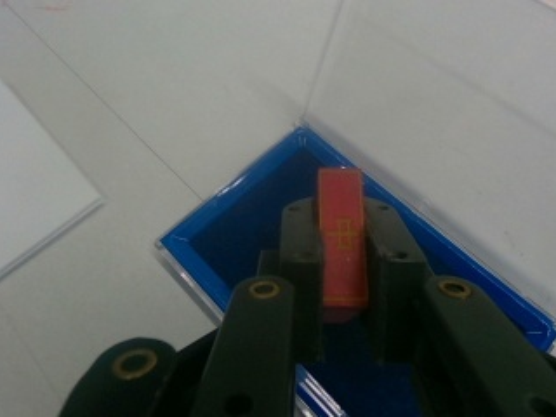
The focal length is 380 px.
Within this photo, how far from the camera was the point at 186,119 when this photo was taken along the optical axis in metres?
0.204

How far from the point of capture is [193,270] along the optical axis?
0.491ft

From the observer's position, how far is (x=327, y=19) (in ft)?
0.764

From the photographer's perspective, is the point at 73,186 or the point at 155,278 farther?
the point at 73,186

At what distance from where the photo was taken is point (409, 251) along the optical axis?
7.7cm

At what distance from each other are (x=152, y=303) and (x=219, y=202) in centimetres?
5.1

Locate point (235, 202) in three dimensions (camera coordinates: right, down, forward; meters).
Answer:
(-0.018, -0.003, 0.163)

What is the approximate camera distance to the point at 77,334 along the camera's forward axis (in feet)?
0.517

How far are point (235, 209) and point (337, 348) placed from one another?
6.9 centimetres

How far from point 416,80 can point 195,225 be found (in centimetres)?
14.5

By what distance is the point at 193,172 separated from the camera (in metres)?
0.188

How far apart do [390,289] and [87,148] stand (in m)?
0.178

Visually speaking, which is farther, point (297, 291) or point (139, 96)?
point (139, 96)

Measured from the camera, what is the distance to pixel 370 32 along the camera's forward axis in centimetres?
22.7

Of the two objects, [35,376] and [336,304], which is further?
[35,376]

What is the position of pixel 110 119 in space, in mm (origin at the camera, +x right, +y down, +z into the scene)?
(-89, -48, 206)

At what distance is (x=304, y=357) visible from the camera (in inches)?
3.14

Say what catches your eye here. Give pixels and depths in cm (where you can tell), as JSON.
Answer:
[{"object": "small red block", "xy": [339, 237], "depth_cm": 9.1}, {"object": "shallow blue box", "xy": [230, 228], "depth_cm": 15.7}, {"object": "clear lid", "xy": [490, 148]}]
